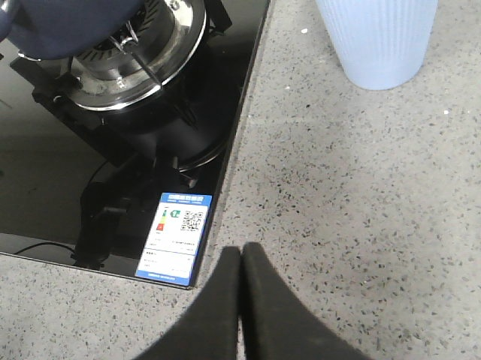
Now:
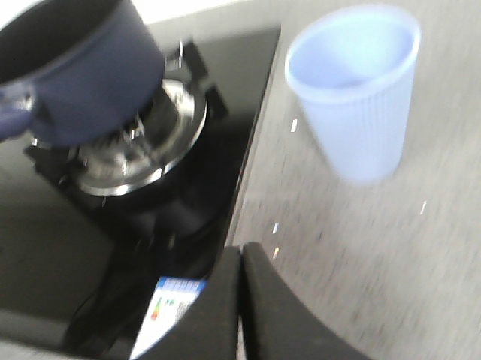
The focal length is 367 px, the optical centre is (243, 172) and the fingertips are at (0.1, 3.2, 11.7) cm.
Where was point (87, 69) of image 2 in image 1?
out of view
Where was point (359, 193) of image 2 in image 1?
[375, 100]
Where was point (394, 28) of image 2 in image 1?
out of view
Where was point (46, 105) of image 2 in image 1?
[24, 6]
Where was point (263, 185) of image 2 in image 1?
[268, 101]
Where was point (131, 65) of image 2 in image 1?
out of view
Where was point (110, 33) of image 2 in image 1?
out of view
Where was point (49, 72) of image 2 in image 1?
out of view
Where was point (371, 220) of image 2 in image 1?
[387, 130]
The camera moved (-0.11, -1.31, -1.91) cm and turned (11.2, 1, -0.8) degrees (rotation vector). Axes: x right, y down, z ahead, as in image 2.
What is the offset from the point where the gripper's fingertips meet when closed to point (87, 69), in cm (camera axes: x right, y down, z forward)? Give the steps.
In image 1: out of view, so can't triangulate
Depth by eye ~ 30.3 cm
Right of the camera ~ -12.7 cm
Down from the camera ~ -8.4 cm
Offset = (right, down, depth) - fingertips = (-12.7, -8.4, 30.3) - (0.1, 3.2, 11.7) = (-12.8, -11.6, 18.6) cm
Is that point where the fingertips would close? no
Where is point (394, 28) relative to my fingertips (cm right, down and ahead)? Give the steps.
In image 1: out of view, so can't triangulate
Depth by eye ~ 24.2 cm
Right of the camera ~ 9.8 cm
Down from the camera ~ -9.4 cm
Offset = (right, down, depth) - fingertips = (9.8, -9.4, 24.2) - (0.1, 3.2, 11.7) = (9.7, -12.6, 12.5) cm
Is that point where the fingertips would close? no
